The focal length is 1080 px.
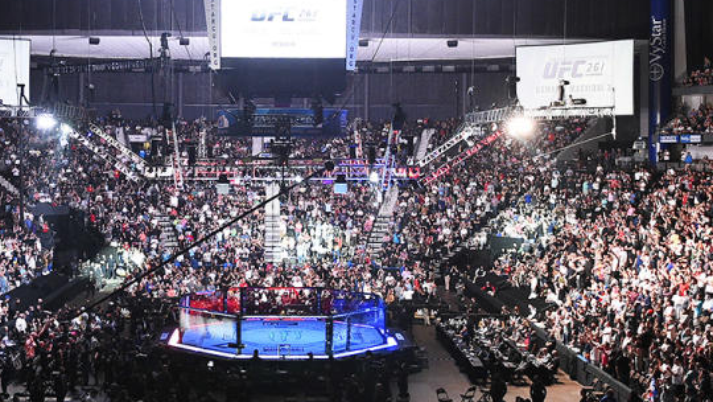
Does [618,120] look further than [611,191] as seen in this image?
Yes

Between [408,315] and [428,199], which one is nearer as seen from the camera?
[408,315]

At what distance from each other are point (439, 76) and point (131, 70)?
46.2ft

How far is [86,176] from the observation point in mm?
37847

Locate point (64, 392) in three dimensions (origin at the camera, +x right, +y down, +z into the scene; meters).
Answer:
(-5.16, 3.36, 18.62)

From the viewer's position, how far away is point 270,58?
28488 millimetres

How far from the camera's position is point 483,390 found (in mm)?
20560

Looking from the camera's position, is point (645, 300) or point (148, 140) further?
point (148, 140)

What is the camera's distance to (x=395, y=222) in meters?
36.2

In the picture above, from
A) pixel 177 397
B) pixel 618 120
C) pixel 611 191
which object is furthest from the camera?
pixel 618 120

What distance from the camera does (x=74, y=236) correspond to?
3431cm

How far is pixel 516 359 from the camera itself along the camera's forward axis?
74.4 ft

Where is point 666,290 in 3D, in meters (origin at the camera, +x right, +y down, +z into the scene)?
(6.66, 1.93, 23.60)

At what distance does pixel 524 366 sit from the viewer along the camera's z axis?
22.3 metres

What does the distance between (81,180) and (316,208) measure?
841 cm

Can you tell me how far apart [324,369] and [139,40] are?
2098 cm

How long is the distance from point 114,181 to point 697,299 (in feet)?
72.6

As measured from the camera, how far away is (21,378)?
19.0 metres

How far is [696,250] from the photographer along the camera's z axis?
24709mm

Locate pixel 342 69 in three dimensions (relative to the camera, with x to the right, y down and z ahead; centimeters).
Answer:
(-39, -355, 2944)

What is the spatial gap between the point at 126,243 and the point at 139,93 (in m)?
17.1

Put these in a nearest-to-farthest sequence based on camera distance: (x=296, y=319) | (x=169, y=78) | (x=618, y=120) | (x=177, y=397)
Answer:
(x=177, y=397) → (x=296, y=319) → (x=618, y=120) → (x=169, y=78)

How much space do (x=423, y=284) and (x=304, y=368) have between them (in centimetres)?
911
